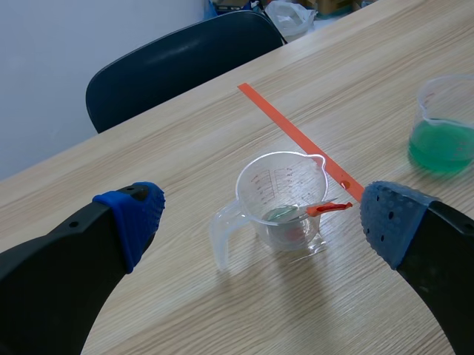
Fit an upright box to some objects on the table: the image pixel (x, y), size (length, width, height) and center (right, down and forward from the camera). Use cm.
1. clear plastic measuring cup: [271, 183]; [12.9, 8.9, 8.6]; [4.1, 4.7, 32.1] cm

